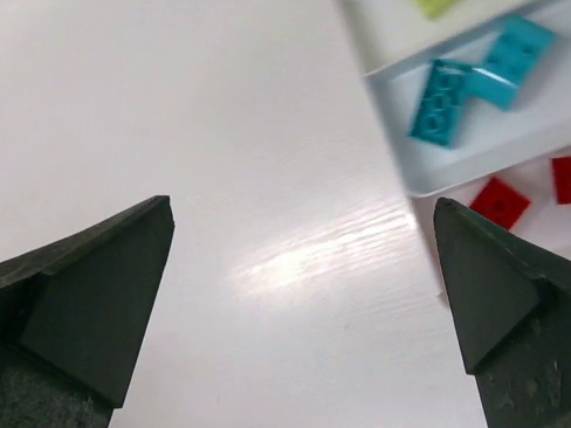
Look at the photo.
Could a parallel gripper set to 6cm close around the cyan lego located at column 497, row 80? (Y/N)
Answer: Y
depth from camera for the cyan lego located at column 497, row 80
Answer: about 31.2cm
Actual length of the cyan lego located at column 497, row 80, please.
Answer: about 5.9cm
